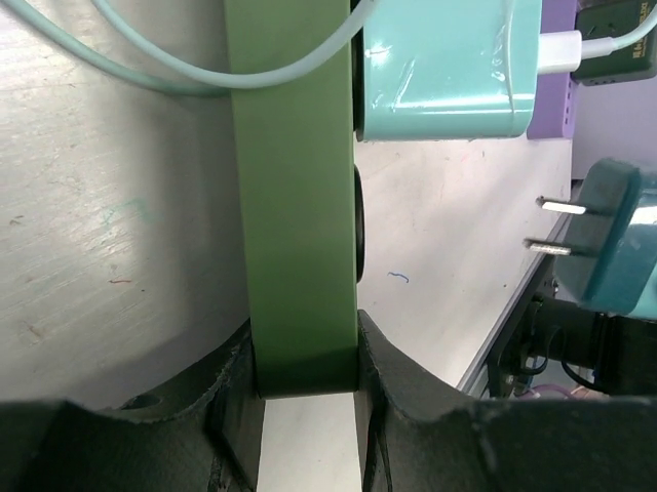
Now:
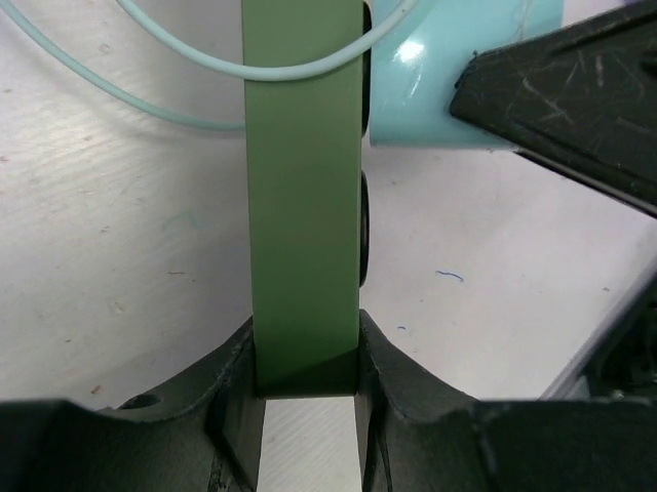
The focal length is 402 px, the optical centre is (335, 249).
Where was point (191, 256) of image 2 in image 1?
[140, 259]
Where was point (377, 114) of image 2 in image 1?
moved
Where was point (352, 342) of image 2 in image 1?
on the gripper
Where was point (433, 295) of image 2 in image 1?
[384, 297]
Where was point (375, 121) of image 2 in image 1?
moved
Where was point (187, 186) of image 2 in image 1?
[138, 164]
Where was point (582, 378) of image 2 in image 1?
[484, 367]
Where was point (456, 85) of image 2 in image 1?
moved
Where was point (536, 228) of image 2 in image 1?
[465, 229]
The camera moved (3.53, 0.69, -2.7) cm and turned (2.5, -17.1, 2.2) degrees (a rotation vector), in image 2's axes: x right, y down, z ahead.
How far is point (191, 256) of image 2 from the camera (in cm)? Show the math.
Match in image 1: (140, 259)
Lens distortion: small
With the camera's turn undone = (140, 259) rotated by (-2.5, 17.1, -2.2) degrees = (273, 280)
Disparity in x = 273 - 191 = 82 px
Pixels from centre = 273 - 335 = -62 px
Depth = (focal length * move right - pixels from centre * move ahead) / disparity = (402 * 3.53 - (-62) * (-2.7)) / 82 = (1419.06 - 167.4) / 82 = 1251.66 / 82 = 15.3 cm
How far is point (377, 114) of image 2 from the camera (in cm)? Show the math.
Match in image 1: it moved, so can't triangulate
Depth ~ 9.8 cm
